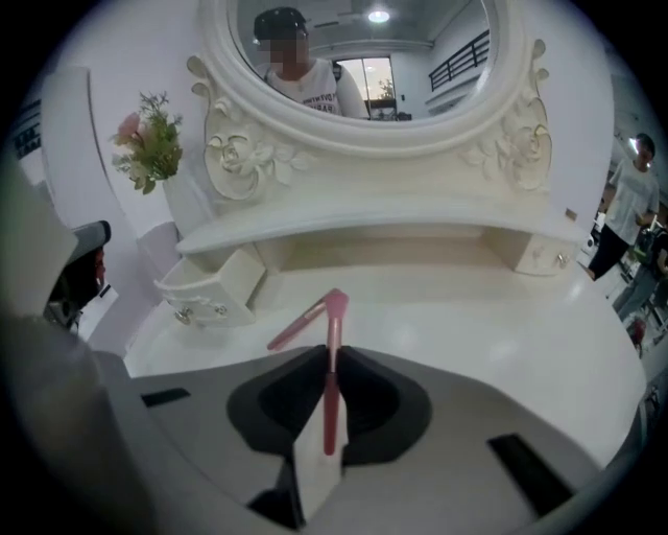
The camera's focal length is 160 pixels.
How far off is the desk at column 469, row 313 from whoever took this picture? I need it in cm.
14.6
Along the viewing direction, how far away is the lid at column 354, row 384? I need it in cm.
Not in view.
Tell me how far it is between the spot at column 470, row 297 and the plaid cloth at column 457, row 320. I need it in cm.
No plaid cloth visible.
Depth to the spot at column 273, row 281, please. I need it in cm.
23.5
